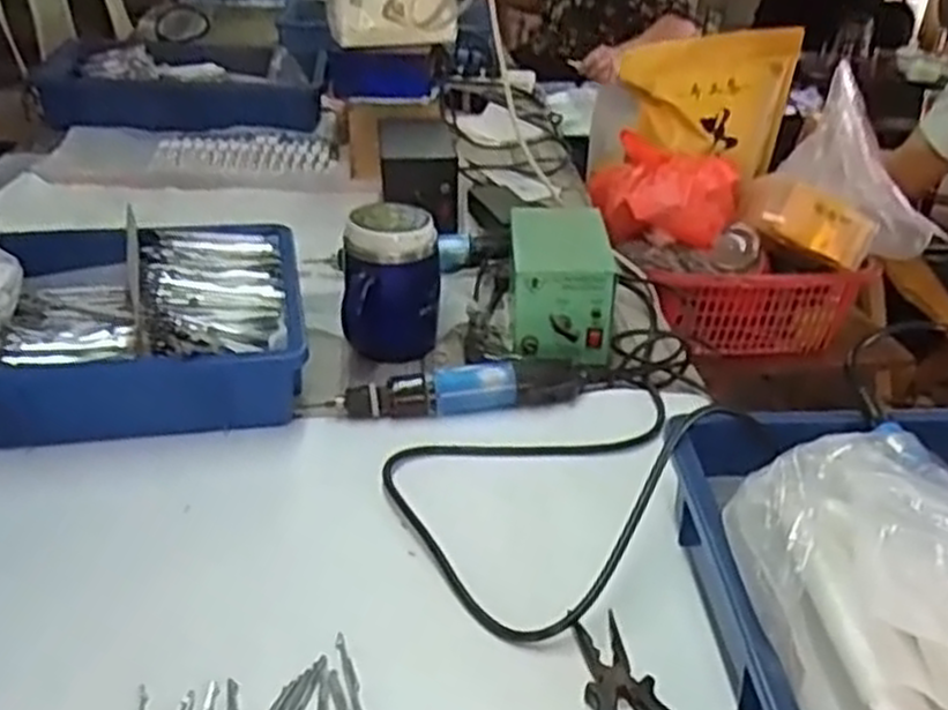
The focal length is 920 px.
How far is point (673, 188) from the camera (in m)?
1.002
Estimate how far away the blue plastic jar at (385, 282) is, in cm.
82.3
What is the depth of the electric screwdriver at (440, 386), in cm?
77.6
